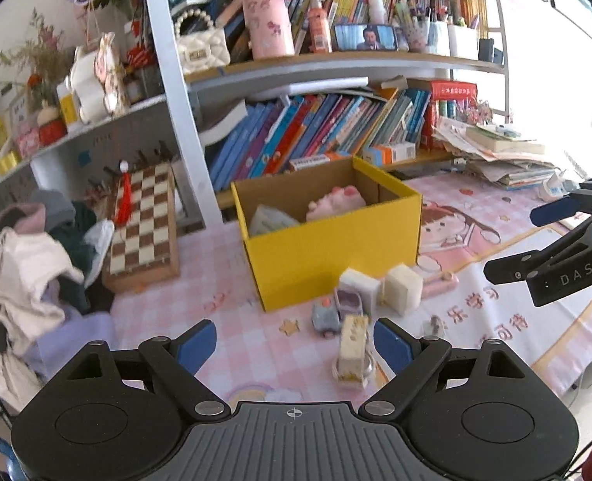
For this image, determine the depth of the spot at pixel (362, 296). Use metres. About 0.341 m
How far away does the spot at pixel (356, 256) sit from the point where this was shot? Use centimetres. About 37.4 cm
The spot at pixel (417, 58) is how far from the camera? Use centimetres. About 57.7 cm
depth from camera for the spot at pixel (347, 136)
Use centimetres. About 70.6 cm
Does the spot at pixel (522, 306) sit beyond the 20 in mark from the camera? No
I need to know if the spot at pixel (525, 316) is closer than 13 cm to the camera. No
